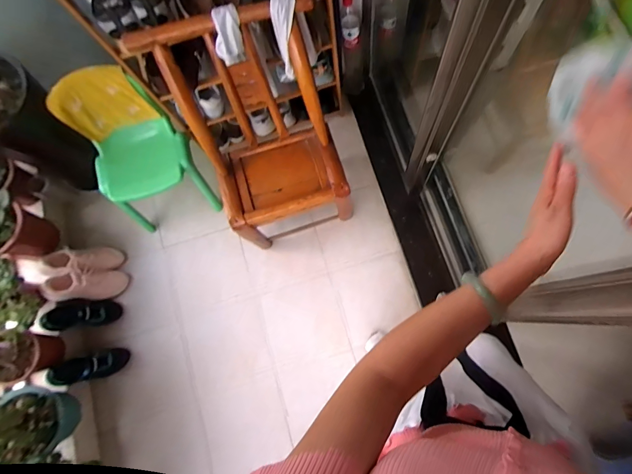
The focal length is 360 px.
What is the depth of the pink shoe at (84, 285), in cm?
131.6
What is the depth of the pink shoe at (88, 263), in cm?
133.2
